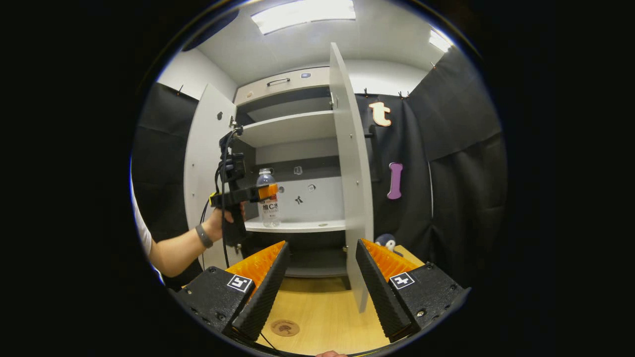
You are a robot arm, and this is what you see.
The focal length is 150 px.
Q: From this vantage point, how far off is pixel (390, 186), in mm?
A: 1016 mm.
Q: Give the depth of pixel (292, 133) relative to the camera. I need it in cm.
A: Approximately 70.5 cm.
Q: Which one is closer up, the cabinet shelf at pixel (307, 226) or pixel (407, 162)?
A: The cabinet shelf at pixel (307, 226).
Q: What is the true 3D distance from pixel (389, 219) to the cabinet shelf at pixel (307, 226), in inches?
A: About 29.6 in.
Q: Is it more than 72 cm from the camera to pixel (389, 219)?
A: Yes
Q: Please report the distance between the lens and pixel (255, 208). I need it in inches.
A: Somewhere near 33.3 in.
